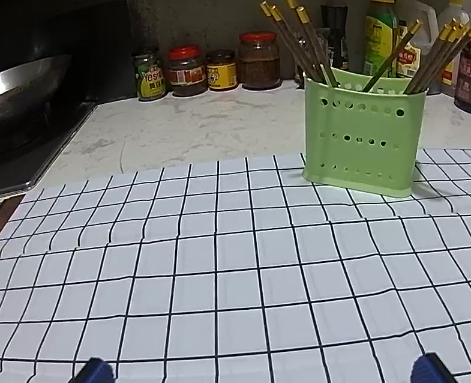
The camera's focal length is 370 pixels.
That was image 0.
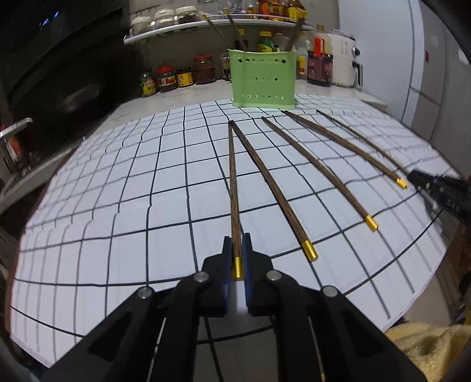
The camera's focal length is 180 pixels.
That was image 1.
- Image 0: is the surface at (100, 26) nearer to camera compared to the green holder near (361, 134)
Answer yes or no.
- no
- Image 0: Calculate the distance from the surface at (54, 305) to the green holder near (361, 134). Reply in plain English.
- A string stretched from the surface at (54, 305) to the green holder near (361, 134) would measure 375 millimeters.
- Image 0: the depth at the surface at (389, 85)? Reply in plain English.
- The surface at (389, 85) appears at a camera distance of 433 millimeters.
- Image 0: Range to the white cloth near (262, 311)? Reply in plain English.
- The camera's distance to the white cloth near (262, 311) comes out to 294 millimeters.
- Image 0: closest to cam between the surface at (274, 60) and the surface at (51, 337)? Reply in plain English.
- For the surface at (274, 60) versus the surface at (51, 337), closer to the camera is the surface at (51, 337).
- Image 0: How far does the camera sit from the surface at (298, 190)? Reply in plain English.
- The surface at (298, 190) sits 447 millimeters from the camera.
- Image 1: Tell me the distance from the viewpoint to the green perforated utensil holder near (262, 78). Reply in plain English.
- The distance from the camera to the green perforated utensil holder near (262, 78) is 312 millimeters.
